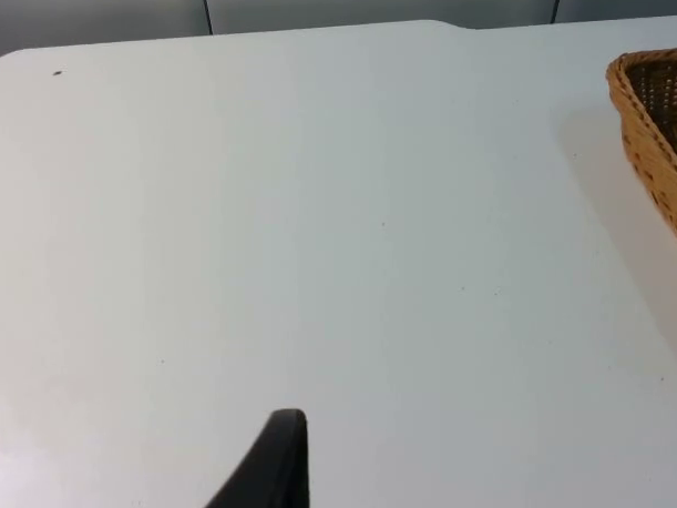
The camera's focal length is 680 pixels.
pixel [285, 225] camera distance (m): 0.553
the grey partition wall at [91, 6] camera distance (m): 0.793
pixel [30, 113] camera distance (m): 0.674
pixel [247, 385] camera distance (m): 0.449
